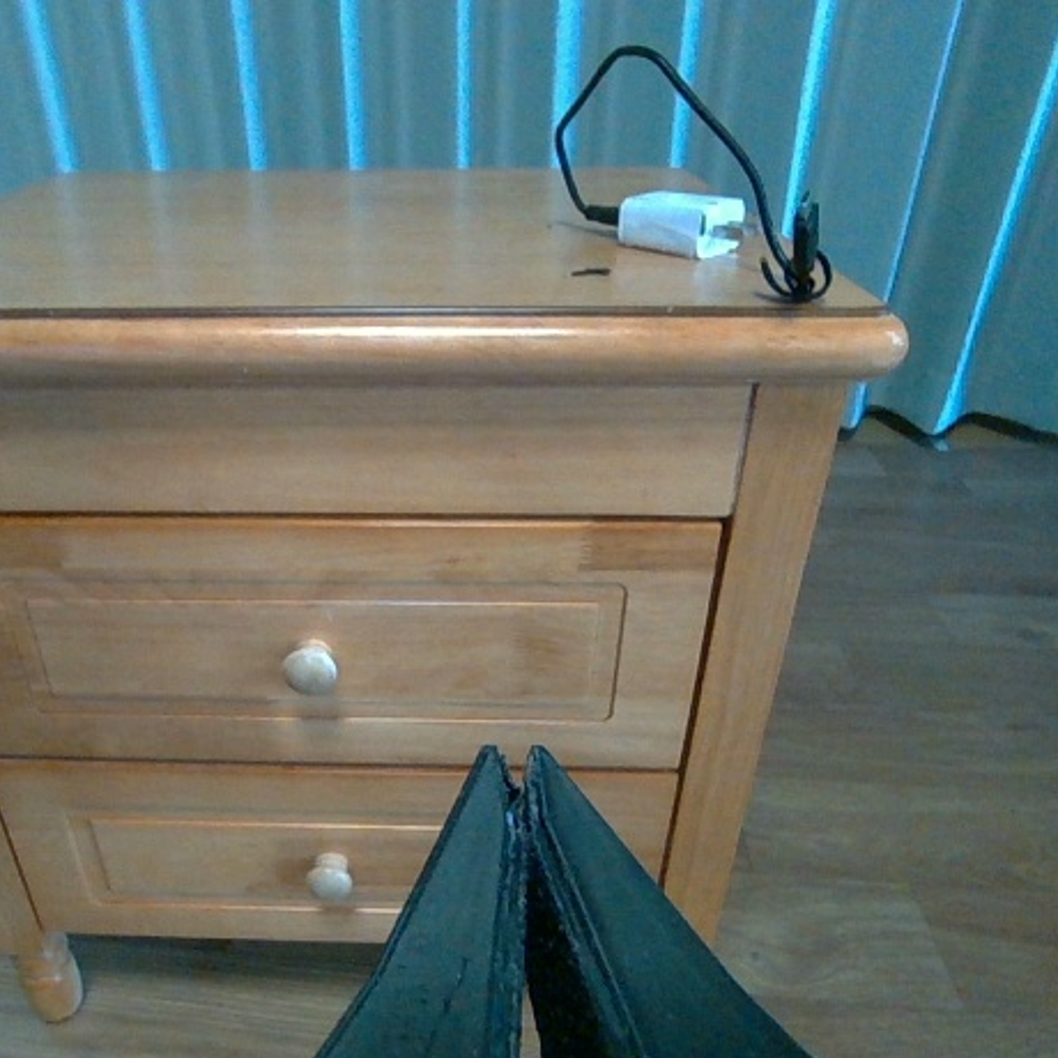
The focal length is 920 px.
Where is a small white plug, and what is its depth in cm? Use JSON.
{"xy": [681, 224], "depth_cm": 41.3}
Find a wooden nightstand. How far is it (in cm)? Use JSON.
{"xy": [242, 495], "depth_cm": 39.8}
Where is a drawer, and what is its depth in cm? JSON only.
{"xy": [104, 638], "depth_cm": 44.1}
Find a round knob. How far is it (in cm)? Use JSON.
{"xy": [309, 668], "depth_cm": 42.5}
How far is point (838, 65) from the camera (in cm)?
120.2
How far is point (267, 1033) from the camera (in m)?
0.617
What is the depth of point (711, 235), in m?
0.411
